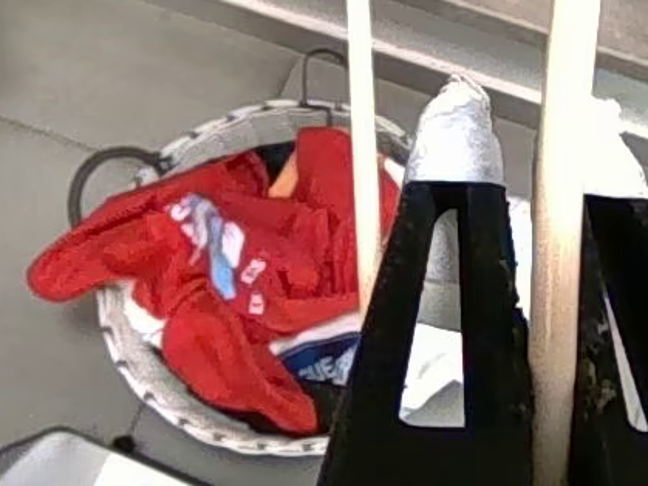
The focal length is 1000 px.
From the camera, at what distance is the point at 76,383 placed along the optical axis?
1309mm

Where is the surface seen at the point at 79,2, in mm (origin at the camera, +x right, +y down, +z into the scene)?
(-340, -341, 1441)

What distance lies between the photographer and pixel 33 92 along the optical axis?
4.636 feet

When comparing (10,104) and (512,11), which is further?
(10,104)

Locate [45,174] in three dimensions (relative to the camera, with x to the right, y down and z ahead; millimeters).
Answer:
(-365, -95, 1383)

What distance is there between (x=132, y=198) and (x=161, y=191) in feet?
0.09

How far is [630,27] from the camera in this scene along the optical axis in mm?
1115

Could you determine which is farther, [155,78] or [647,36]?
[155,78]

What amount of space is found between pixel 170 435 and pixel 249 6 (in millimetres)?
555

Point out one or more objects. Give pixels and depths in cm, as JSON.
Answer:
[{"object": "red garment", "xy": [209, 262], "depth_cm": 95.4}, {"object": "round laundry basket", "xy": [164, 395], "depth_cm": 101.2}]

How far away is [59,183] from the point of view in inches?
54.22

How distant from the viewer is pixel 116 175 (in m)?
1.35

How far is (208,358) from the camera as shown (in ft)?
3.20

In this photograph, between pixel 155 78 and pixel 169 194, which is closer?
pixel 169 194

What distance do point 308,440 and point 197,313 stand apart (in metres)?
0.16

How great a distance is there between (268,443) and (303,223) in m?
0.21

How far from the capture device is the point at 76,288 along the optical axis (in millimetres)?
977

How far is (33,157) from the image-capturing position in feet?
4.57
